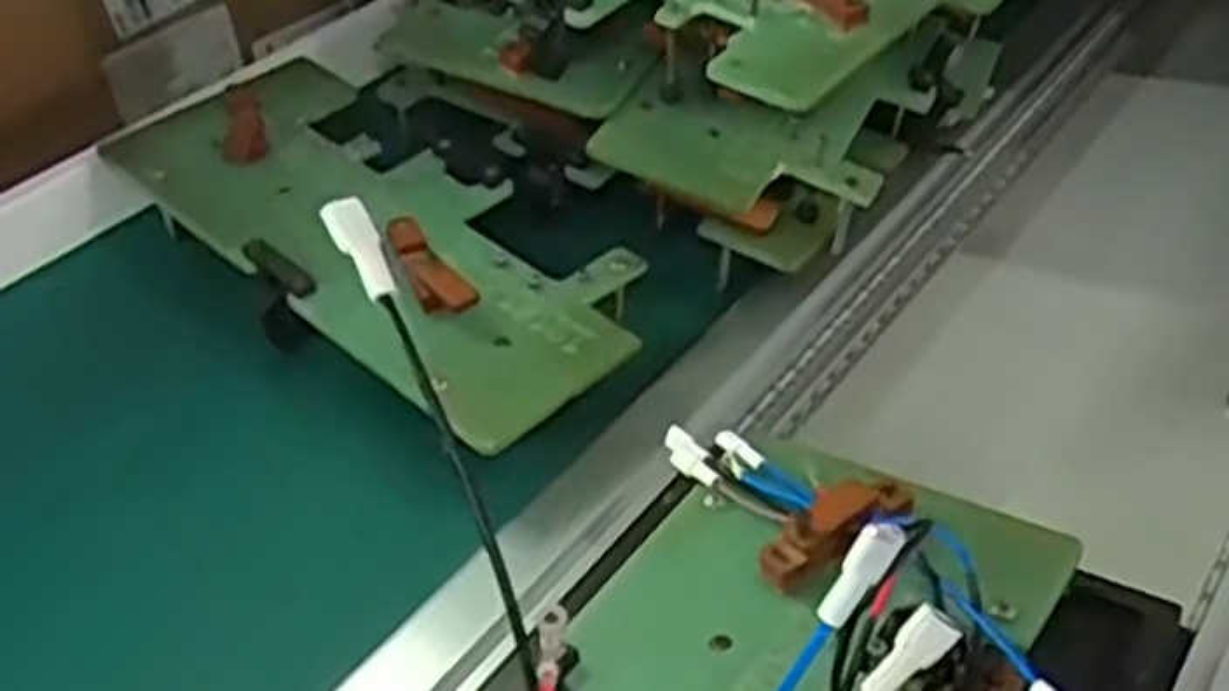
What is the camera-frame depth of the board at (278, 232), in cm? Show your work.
Edge pixels: (204, 97), (589, 388)
Physical size parallel to the image plane ≈ 23.0 cm
Size in the image = √((589 - 204)² + (388 - 97)²) = 483 px
Focal length ≈ 1270 px
Depth = focal length × physical size / size in the image = 1270 × 23.0 / 483 = 60.5 cm
